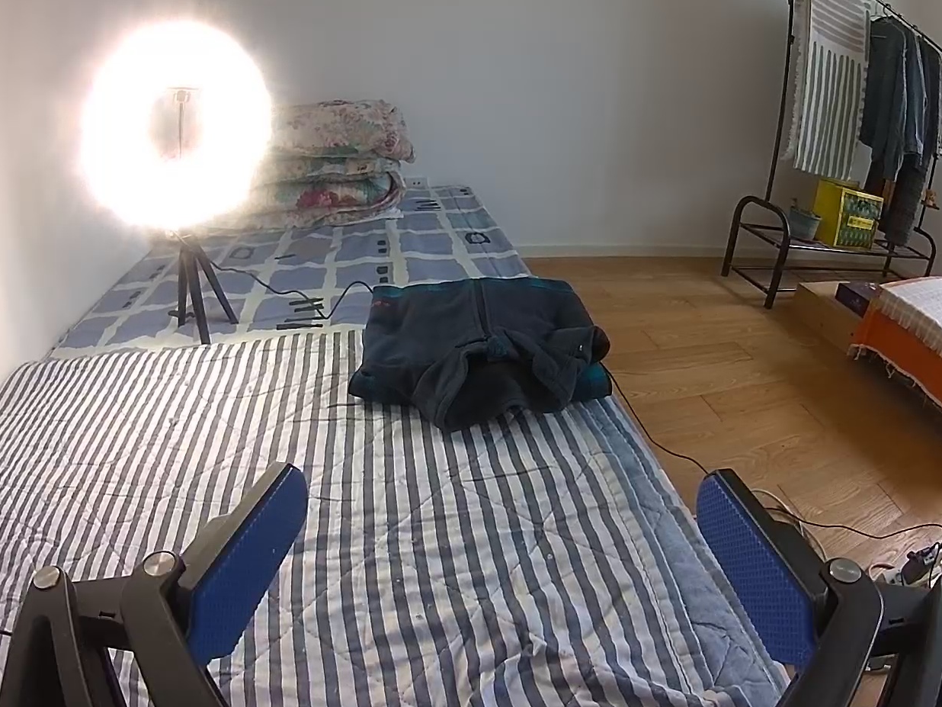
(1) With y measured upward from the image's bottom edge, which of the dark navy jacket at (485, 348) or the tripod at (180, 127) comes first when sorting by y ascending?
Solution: the dark navy jacket
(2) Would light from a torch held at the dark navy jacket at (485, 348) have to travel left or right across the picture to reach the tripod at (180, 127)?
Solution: left
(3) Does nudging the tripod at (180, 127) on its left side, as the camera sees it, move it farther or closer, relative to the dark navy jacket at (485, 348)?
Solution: closer
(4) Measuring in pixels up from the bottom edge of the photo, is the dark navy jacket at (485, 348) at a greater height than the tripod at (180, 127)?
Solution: no
